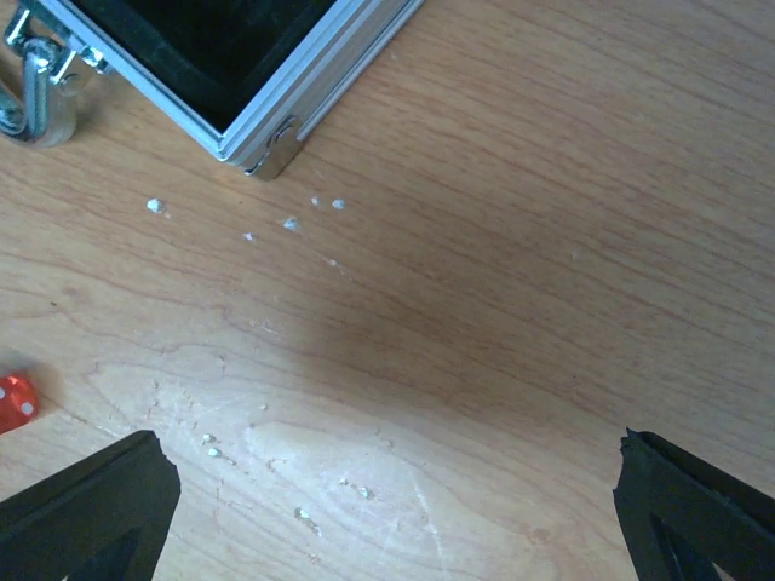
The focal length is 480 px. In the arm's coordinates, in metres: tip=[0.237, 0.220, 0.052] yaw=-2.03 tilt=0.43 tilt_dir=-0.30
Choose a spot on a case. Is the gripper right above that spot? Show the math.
Case: pixel (246, 73)
Where the gripper would land: (405, 402)
Error right in the picture ≈ -0.037 m
Error up in the picture ≈ 0.083 m
Picture right, in the arm's axes = (cos(yaw), sin(yaw)) = (cos(-2.03), sin(-2.03)) = (-0.443, -0.896)
Picture up, in the arm's axes = (-sin(yaw), cos(yaw)) = (0.896, -0.443)
Move = error right × picture right + error up × picture up = -0.037 × (-0.443, -0.896) + 0.083 × (0.896, -0.443) = (0.091, -0.004) m
Goal = tip + move = (0.237, 0.220) + (0.091, -0.004) = (0.328, 0.216) m
Length of the move = √(0.091² + (-0.004)²) = 0.091 m
Lined up (within 0.02 m)? 0.091 ≥ 0.02, so no
